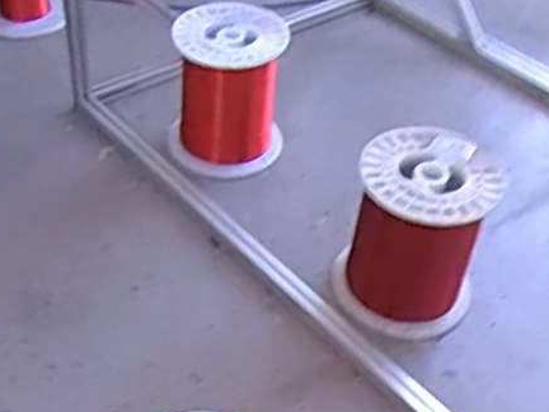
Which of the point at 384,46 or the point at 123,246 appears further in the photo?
the point at 384,46

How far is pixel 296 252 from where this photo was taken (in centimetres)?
133.6

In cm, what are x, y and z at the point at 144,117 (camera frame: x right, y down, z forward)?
(-25.6, -17.2, 156.5)

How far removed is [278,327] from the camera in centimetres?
117.4

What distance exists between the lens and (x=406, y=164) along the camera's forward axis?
1137 millimetres

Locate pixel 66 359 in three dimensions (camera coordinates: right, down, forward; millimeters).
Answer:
(-292, 216, 1100)

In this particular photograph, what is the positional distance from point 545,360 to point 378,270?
0.274 metres

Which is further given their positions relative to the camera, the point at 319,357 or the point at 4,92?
the point at 4,92

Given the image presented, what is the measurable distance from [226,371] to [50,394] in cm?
24.2

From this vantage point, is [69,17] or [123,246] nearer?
[123,246]

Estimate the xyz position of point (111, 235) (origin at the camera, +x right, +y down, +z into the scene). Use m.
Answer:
(-0.275, 0.051, 1.332)

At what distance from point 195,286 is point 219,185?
0.248 m

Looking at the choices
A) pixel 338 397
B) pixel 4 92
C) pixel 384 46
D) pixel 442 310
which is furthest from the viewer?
pixel 384 46

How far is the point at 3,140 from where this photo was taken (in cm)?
146.4

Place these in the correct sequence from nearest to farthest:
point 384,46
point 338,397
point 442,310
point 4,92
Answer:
point 338,397 → point 442,310 → point 4,92 → point 384,46

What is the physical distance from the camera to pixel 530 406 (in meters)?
1.134

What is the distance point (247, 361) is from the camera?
1102mm

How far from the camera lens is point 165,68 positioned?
1616 millimetres

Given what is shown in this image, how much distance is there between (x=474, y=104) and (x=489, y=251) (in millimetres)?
428

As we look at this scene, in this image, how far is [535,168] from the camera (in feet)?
5.038

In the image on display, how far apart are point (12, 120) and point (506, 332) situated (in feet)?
3.118

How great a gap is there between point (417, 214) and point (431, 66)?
75.3 cm

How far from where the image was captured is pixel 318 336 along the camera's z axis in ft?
3.847
